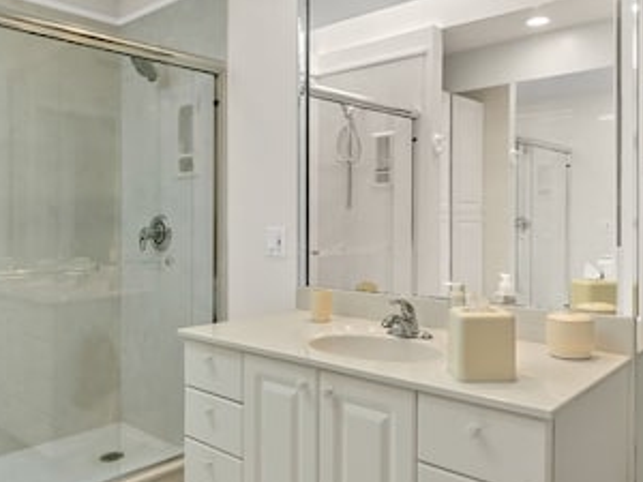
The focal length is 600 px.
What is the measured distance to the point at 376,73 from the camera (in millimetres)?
2141

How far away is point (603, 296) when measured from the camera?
1.60 metres

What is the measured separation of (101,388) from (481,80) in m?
2.29

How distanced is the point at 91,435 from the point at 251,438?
1.45 m

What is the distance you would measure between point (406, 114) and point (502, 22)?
0.44 m

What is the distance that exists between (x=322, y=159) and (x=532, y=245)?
0.89 metres

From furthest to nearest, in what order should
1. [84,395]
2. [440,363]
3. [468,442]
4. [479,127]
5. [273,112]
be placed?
[84,395], [273,112], [479,127], [440,363], [468,442]

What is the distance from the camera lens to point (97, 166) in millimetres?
2992

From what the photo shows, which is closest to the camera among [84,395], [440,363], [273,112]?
[440,363]

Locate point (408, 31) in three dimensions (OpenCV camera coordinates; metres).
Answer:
(0.30, -0.72, 2.04)

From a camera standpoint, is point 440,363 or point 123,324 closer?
point 440,363

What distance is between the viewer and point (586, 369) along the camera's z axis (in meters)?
1.41

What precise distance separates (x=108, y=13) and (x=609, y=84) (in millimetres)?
2614

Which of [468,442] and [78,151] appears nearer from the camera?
[468,442]

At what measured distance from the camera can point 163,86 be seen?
2822 mm

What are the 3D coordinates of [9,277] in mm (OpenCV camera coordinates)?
(-1382, 160, 2677)

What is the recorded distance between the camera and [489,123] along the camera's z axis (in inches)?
71.2

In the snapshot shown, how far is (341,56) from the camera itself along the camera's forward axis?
2224 millimetres

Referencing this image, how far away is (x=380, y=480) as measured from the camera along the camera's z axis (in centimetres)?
142

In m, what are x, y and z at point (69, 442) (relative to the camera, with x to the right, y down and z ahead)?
(-1.15, 0.92, 2.76)

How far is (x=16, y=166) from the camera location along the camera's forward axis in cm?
272

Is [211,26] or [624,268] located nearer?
[624,268]

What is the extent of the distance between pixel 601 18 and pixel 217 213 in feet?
5.63
